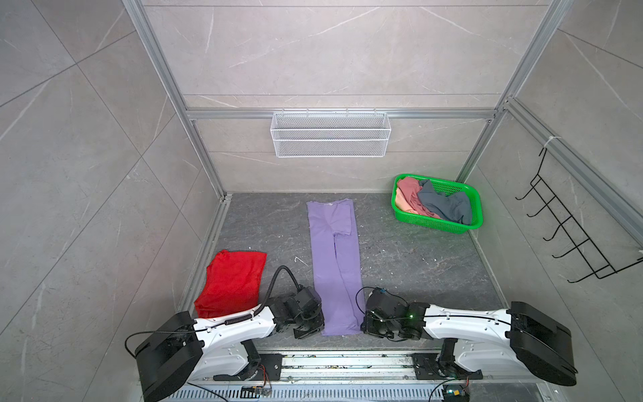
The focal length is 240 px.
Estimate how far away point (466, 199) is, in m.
1.09
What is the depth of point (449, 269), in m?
0.97
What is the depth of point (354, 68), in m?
0.83
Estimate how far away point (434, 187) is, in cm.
117.7
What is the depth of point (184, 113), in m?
0.91
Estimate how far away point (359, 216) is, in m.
1.14
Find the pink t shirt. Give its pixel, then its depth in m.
(407, 199), 1.059 m
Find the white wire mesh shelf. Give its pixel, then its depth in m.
(293, 137), 0.895 m
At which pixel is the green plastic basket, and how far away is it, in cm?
(431, 203), 105.8 cm
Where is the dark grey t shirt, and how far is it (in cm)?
(456, 204), 109.0 cm
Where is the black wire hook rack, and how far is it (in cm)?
(555, 208), 73.6 cm
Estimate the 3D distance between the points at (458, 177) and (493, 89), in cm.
40.9
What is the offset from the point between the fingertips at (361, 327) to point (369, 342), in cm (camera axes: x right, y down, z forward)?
2.3, 4.0, -2.3
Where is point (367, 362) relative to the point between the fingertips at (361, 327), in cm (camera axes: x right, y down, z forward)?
0.9, 8.6, -5.4
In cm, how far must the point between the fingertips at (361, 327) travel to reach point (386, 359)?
11.7
